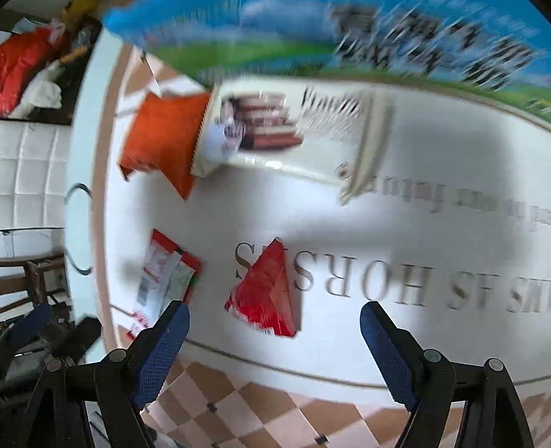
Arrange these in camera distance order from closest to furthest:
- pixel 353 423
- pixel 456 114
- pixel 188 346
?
pixel 456 114 < pixel 353 423 < pixel 188 346

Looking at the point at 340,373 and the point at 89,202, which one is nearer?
the point at 340,373

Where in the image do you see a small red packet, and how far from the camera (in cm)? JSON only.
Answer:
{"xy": [268, 293], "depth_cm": 18.0}

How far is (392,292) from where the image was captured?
6.15 inches

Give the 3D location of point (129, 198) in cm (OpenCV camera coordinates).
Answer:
(-14.7, -2.7, 22.4)

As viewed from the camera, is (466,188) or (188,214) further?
(188,214)

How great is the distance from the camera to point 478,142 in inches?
5.06

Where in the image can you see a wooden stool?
(13, 281)

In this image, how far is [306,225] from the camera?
0.172 metres

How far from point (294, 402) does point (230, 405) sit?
0.072 metres

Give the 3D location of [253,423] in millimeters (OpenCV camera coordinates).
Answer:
(-22, 204, 199)

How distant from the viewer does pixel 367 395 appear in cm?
16.3

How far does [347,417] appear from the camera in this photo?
0.169 meters

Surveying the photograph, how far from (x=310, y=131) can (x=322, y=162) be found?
0.023 metres

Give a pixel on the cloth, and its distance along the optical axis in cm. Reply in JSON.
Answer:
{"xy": [417, 220], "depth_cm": 14.9}

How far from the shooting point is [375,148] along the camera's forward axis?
0.154m

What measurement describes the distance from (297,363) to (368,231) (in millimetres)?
117

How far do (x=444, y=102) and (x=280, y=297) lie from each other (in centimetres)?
19.0

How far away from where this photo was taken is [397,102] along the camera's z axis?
0.479 feet

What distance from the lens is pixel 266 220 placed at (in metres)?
0.181

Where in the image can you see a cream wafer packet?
(286,132)

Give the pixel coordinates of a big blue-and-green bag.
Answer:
(355, 35)
